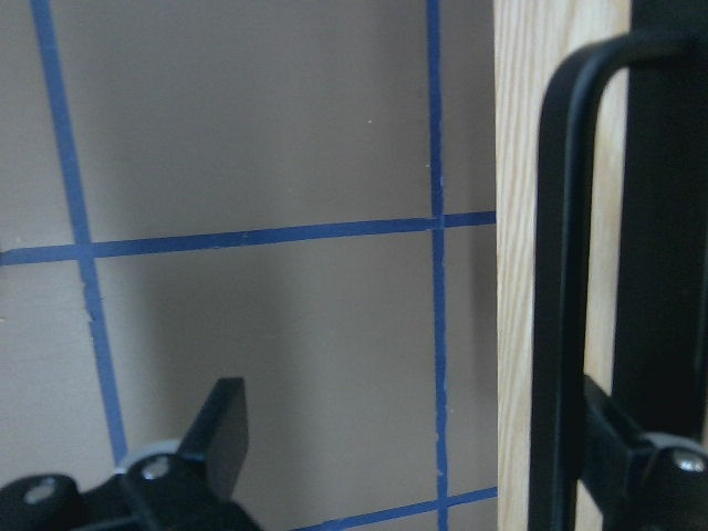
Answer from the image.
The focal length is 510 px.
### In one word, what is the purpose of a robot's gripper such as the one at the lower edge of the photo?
Grasping

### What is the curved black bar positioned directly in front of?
A light wooden surface

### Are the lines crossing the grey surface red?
No, the lines crossing the grey surface are blue.

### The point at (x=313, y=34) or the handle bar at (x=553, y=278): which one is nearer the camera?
the handle bar at (x=553, y=278)

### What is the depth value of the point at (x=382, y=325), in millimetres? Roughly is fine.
410 millimeters

